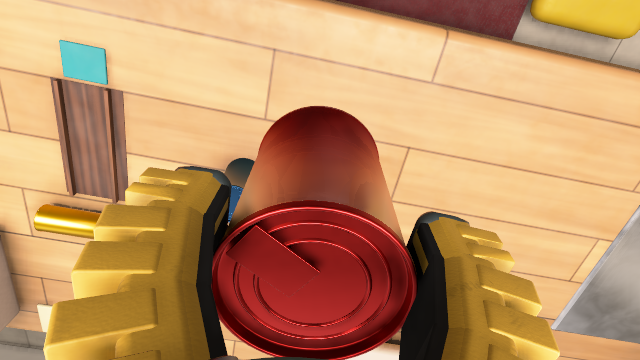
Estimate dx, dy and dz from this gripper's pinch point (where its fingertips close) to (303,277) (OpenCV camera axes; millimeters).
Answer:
(-4, 7, -11)

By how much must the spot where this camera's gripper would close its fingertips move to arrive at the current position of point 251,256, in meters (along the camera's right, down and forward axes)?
(-0.018, 0.000, -0.015)

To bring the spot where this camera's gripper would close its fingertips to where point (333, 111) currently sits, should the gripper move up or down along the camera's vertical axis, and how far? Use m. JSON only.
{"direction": "up", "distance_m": 0.053}

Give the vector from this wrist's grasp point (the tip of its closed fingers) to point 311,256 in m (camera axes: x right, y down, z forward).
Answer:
(-0.002, 0.001, -0.012)

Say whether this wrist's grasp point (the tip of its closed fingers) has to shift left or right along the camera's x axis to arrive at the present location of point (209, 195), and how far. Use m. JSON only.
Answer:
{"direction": "left", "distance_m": 0.030}

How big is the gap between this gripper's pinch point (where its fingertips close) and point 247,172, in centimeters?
42.9

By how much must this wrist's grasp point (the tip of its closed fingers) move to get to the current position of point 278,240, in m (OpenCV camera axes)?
(-0.011, -0.005, -0.017)

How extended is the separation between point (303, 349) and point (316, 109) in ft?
0.33

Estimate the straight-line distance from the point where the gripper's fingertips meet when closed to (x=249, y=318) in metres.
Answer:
0.03

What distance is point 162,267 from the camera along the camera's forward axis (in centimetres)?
7.3

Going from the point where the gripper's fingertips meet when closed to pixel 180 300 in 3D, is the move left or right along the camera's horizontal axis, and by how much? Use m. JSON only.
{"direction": "left", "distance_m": 0.025}

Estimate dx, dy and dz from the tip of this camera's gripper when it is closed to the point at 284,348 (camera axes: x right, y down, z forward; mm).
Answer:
(-11, 35, 5)

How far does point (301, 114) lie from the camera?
0.16 meters

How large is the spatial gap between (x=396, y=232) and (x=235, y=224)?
4.6 centimetres

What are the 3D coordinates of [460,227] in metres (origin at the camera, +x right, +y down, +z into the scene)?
(0.043, 0.015, 0.111)

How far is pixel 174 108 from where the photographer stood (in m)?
0.53

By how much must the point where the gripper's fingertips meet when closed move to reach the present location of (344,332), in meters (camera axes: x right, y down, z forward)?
(0.009, 0.029, 0.002)

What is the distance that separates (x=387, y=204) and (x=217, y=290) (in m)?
0.06

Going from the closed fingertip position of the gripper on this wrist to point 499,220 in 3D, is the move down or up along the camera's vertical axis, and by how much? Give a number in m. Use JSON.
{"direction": "down", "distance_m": 0.048}

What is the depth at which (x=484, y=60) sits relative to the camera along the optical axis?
1.618 feet
